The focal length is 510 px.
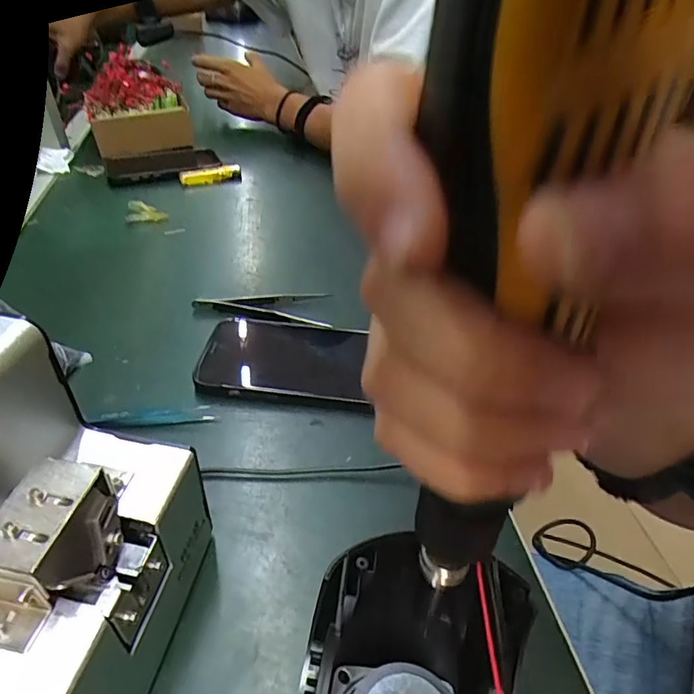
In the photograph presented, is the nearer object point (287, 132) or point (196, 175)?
point (196, 175)

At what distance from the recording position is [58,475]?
192 mm

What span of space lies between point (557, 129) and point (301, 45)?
1103 millimetres

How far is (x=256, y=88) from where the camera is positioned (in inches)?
31.29

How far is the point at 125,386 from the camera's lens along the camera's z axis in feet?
1.253

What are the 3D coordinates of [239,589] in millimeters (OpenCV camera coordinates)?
(-57, 128, 267)

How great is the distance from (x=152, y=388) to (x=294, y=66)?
102.7 centimetres

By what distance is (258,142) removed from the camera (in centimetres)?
82.7

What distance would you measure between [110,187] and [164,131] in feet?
0.475

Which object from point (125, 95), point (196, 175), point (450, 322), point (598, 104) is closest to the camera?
point (598, 104)

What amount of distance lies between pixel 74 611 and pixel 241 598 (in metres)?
0.100

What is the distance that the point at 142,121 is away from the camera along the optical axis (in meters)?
0.721

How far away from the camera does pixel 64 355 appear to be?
38.2cm

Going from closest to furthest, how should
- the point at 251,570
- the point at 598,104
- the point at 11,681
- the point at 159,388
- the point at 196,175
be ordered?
1. the point at 598,104
2. the point at 11,681
3. the point at 251,570
4. the point at 159,388
5. the point at 196,175

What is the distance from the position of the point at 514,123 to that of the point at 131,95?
2.679 ft

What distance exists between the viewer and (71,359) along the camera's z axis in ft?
1.257

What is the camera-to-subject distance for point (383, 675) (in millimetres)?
191

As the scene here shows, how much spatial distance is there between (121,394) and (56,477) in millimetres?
193

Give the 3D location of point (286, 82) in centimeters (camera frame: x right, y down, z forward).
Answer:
(-15.0, -65.7, 125.7)

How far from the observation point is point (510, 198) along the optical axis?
8.5 cm

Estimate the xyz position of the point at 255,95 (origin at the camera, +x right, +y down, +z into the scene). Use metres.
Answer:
(-0.143, -0.394, 0.792)

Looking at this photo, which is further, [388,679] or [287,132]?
[287,132]

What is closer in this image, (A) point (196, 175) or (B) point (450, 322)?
(B) point (450, 322)
